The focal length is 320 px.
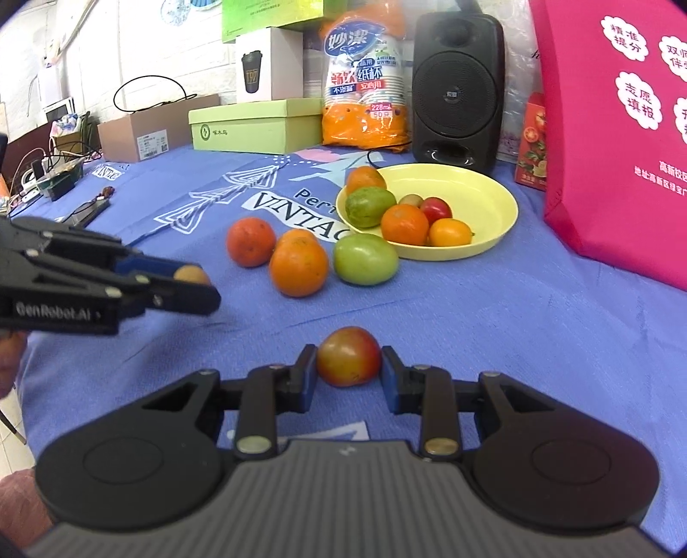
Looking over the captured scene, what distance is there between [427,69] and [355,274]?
314 millimetres

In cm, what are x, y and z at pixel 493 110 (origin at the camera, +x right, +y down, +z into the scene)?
(18.4, -20.5, 33.0)

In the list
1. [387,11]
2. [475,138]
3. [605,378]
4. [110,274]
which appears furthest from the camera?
[387,11]

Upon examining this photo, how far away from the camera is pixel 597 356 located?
159 mm

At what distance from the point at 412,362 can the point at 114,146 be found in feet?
2.835

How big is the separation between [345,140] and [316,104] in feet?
0.297

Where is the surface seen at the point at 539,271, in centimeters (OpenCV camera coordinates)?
(16.0, -0.3, 23.0)

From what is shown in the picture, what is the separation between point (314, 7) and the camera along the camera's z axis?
385mm

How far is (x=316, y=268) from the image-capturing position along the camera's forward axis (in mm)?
212

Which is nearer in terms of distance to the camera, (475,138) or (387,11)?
(475,138)

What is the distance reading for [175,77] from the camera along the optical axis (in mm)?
734

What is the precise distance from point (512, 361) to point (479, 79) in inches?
13.27

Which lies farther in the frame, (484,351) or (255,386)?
(484,351)

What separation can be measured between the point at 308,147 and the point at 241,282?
14.02 inches

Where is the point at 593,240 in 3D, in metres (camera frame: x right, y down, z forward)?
(0.225, -0.031, 0.226)

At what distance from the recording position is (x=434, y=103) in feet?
1.204

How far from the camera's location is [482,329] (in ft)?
0.623

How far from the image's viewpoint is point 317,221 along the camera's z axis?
31.3cm

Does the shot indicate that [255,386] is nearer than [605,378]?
Yes

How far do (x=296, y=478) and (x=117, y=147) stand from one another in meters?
0.877

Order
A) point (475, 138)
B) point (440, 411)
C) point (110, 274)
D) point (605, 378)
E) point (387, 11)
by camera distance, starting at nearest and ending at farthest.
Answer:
point (440, 411), point (110, 274), point (605, 378), point (475, 138), point (387, 11)

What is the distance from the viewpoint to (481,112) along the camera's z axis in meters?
0.339

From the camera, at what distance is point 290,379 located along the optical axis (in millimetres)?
100
